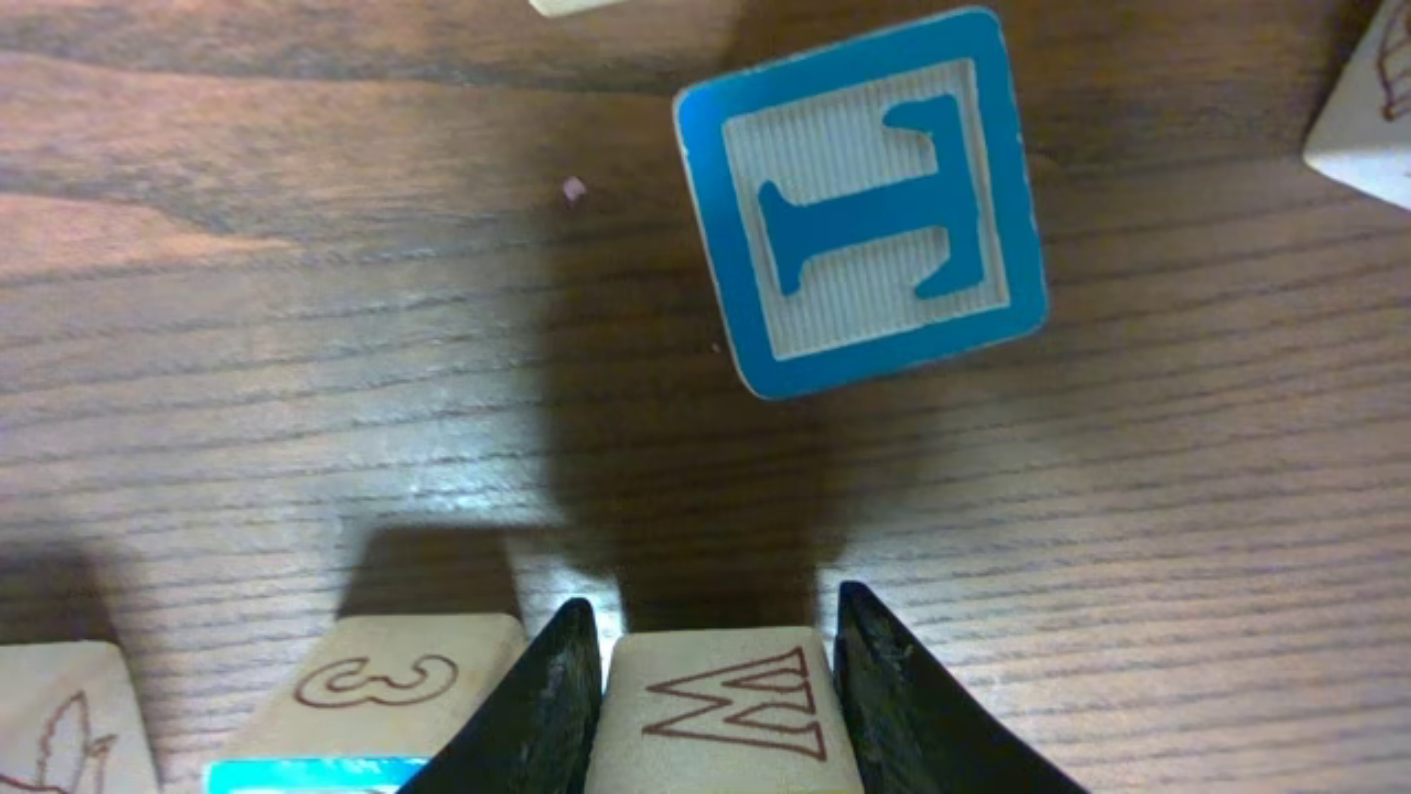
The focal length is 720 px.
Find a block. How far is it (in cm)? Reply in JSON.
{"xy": [722, 717], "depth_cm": 8.4}
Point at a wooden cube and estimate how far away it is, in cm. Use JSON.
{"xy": [400, 673], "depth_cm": 9.4}
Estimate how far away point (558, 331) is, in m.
0.099
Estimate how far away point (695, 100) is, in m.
0.064
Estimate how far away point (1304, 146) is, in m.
0.093
